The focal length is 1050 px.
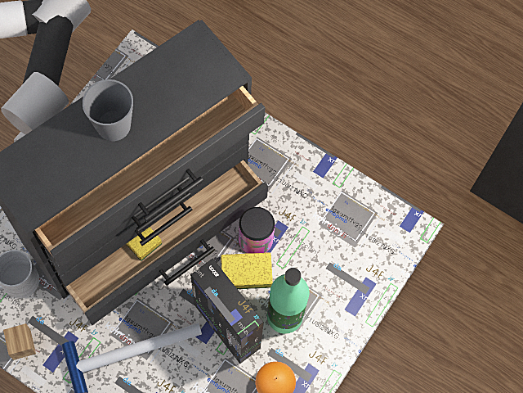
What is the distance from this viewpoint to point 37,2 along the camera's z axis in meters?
2.130

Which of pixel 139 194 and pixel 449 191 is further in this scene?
pixel 449 191

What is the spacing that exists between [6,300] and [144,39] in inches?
26.69

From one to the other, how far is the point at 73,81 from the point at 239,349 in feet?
5.372

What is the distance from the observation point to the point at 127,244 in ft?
7.287

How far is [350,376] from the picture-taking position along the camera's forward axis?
312.2cm

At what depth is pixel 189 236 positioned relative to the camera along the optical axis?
2196mm

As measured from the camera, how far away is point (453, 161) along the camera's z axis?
3.376 m

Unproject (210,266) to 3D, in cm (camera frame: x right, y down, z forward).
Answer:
(-9.8, 13.4, 201.0)

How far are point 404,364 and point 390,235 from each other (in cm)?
96.4

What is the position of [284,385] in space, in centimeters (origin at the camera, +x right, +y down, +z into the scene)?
(4.6, 37.5, 209.0)

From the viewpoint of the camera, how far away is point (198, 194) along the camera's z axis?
2290mm

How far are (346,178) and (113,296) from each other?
22.78 inches

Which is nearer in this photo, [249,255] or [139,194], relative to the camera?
[139,194]

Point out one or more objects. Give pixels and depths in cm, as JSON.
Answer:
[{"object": "box", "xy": [226, 310], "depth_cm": 198.0}, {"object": "hammer", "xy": [119, 354], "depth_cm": 214.8}]

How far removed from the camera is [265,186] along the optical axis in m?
2.226

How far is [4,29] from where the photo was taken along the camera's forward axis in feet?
6.940
